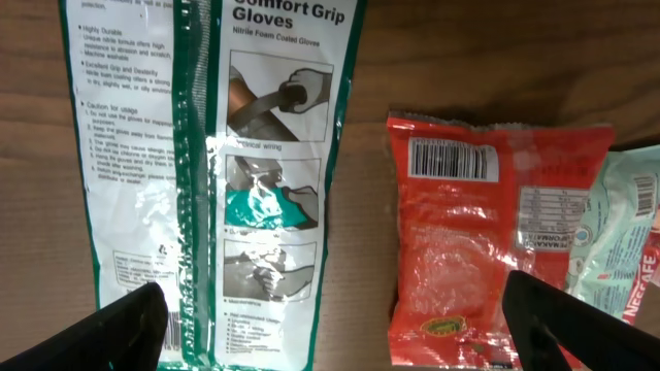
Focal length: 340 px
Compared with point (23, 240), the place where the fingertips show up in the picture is lower.
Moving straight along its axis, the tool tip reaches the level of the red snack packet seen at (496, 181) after 78 millimetres.
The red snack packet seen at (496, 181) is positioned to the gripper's right.
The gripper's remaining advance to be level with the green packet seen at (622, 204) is 99 millimetres.
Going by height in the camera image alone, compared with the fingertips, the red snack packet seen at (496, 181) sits higher.
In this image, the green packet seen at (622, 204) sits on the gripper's right.
